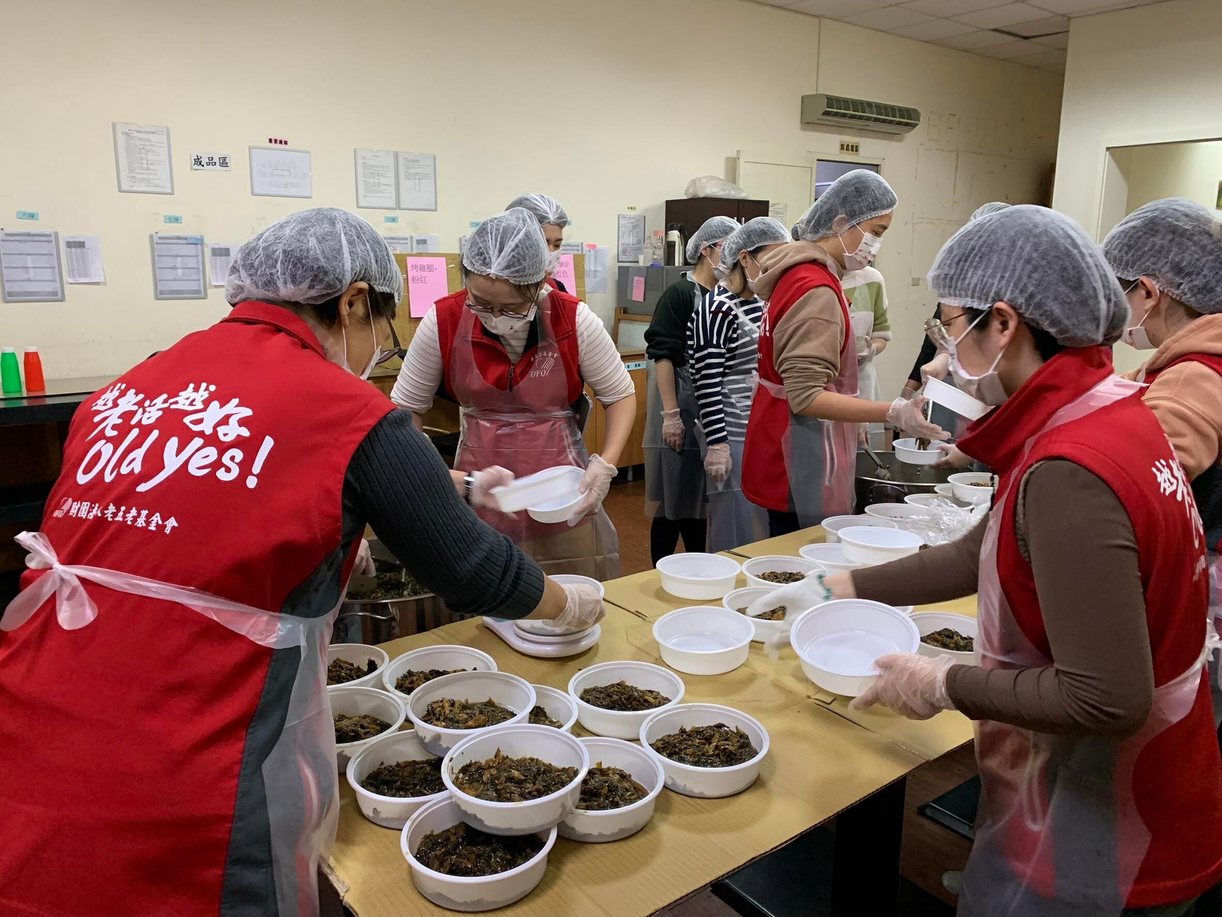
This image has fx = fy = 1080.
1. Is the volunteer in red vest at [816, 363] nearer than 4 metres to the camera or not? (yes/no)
yes
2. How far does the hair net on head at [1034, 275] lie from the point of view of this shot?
1.29 metres
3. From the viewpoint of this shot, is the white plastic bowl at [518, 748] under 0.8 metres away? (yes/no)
no
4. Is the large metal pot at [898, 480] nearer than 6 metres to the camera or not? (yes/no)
yes
